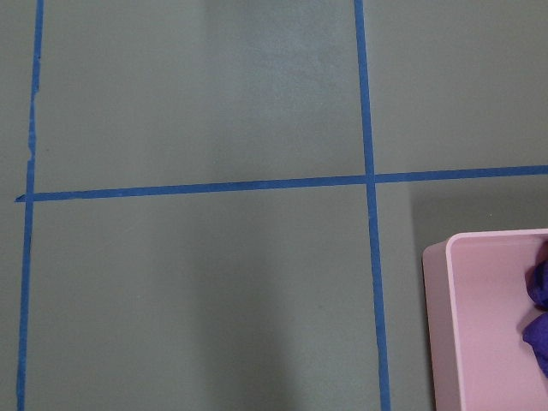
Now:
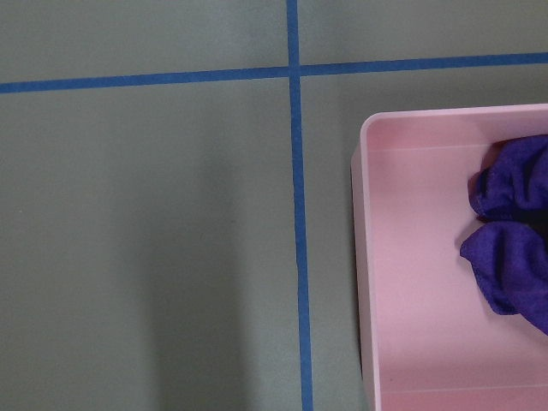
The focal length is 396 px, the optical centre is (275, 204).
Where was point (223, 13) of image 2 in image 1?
[309, 132]
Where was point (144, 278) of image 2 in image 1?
[243, 356]
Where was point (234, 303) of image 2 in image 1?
[322, 380]
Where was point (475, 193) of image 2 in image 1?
[533, 286]
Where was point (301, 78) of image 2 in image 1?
[376, 185]
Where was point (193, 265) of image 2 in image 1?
[286, 345]
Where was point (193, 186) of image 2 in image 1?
[285, 275]
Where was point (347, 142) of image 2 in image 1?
[417, 239]
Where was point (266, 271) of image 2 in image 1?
[350, 351]
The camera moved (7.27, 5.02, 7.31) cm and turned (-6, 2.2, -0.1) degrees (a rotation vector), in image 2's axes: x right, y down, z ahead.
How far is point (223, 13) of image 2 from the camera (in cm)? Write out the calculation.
In image 1: (309, 132)
Lens distortion: small
Without the rotation = (309, 132) rotated by (6, -2.2, 0.1) degrees = (295, 88)
Shift in y = 88 − 13 = 75 px
Pixels from centre = 88 − 204 = -116 px
Depth = (focal length × move down − pixels from centre × move ahead) / shift = (396 × 5.02 − (-116) × 7.31) / 75 = (1987.92 − (-847.96)) / 75 = 2835.88 / 75 = 37.8 cm
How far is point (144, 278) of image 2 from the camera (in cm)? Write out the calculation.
In image 1: (243, 356)
Lens distortion: small
Without the rotation = (243, 356) rotated by (6, -2.2, 0.1) degrees = (229, 311)
Shift in x = 229 − 144 = 85 px
Pixels from centre = 229 − 275 = -46 px
Depth = (focal length × move right − pixels from centre × move ahead) / shift = (396 × 7.27 − (-46) × 7.31) / 85 = (2878.92 − (-336.26)) / 85 = 3215.18 / 85 = 37.8 cm
